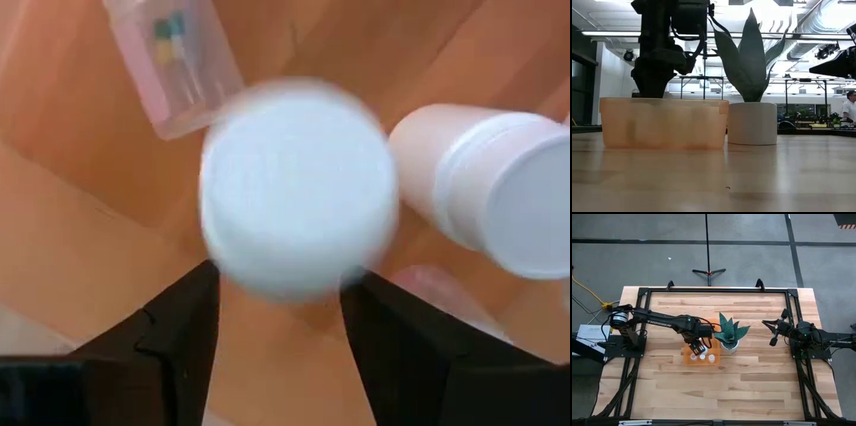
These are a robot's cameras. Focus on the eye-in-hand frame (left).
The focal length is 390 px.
- What distance separates the white-capped pill bottle at <297, 190> from the spot at <330, 171>?
- 0.3 in.
- What distance separates the spot at <333, 32> from the spot at <372, 143>?
- 3.6 in.
- What distance separates the spot at <174, 115> from the spot at <291, 27>?
- 2.4 in.
- What distance separates the spot at <70, 389> from the spot at <323, 210>?
- 2.5 in.
- how much further back is the spot at <291, 27> compared to the spot at <330, 171>
- 2.8 in.
- Say whether the spot at <70, 389> sits closer to the lens than the white-capped pill bottle at <297, 190> does. Return a boolean.
- True
